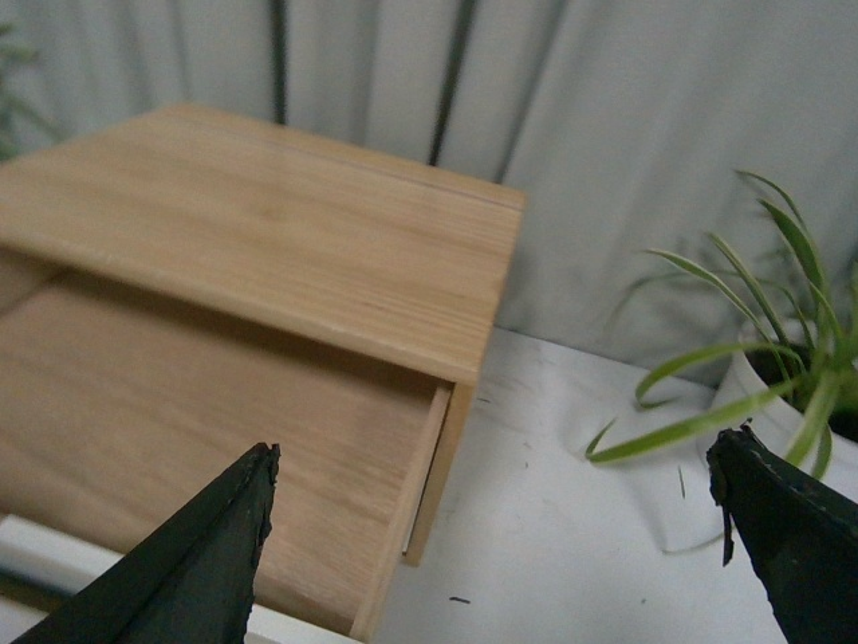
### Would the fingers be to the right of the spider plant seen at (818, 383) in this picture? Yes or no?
no

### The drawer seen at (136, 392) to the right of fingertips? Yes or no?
no

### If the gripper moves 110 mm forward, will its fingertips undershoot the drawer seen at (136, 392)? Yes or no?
yes

